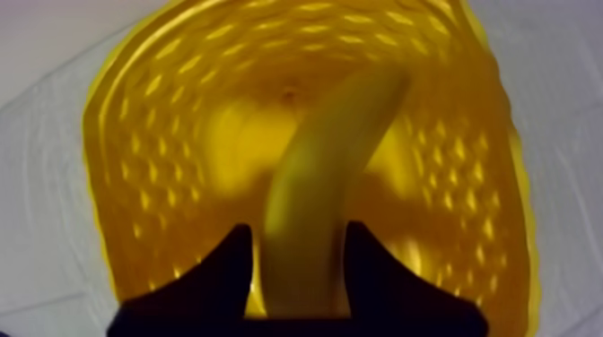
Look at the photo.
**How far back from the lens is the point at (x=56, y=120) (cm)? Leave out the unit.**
23.9

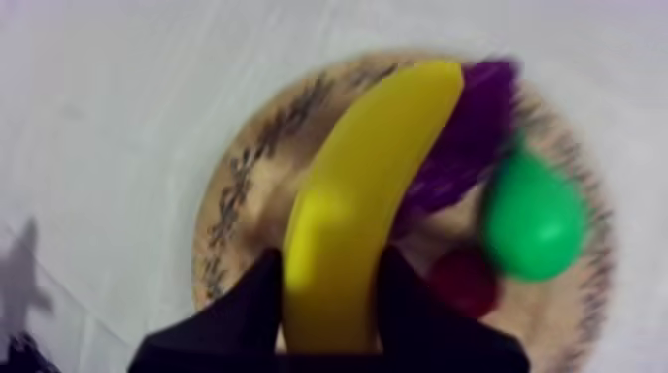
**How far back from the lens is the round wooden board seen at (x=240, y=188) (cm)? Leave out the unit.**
25.6

